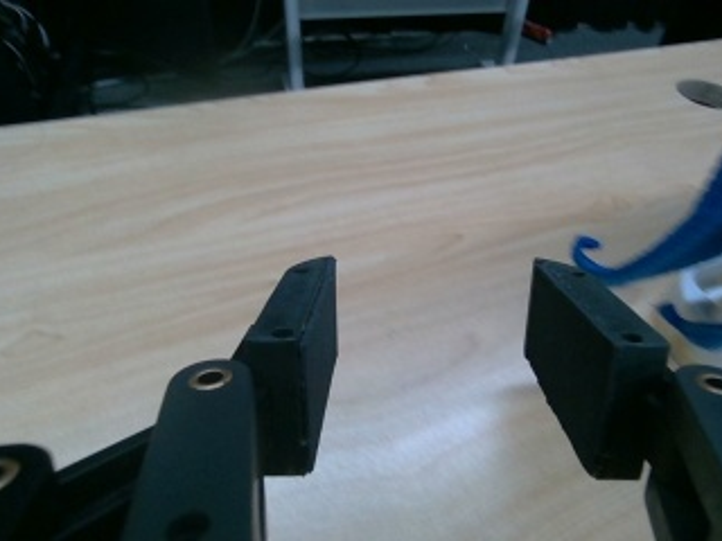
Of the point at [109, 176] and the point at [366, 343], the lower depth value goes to the point at [366, 343].
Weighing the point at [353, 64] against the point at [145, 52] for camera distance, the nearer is the point at [145, 52].
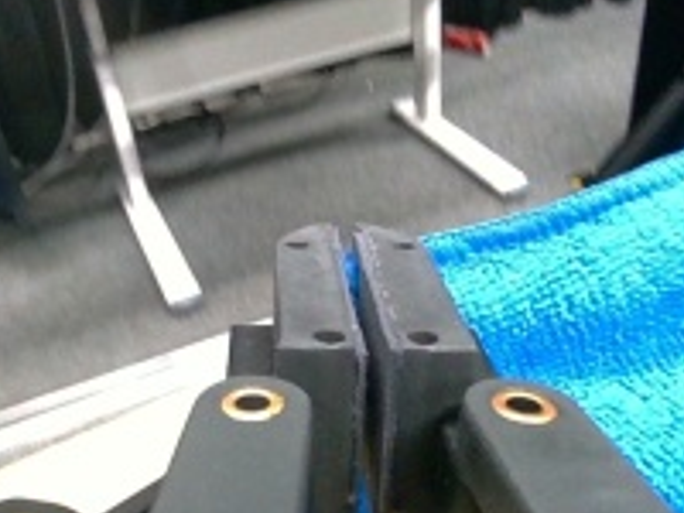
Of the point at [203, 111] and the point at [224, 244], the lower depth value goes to the point at [224, 244].
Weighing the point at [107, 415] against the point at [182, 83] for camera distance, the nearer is the point at [107, 415].
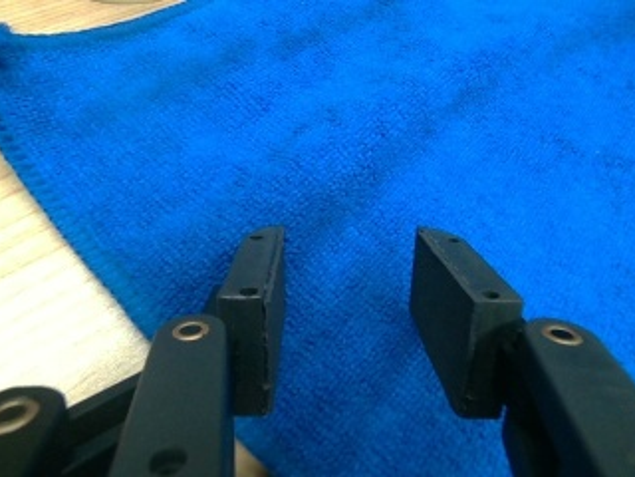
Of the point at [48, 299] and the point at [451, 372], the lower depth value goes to the point at [451, 372].
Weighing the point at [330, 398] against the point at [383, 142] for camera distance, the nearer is the point at [330, 398].
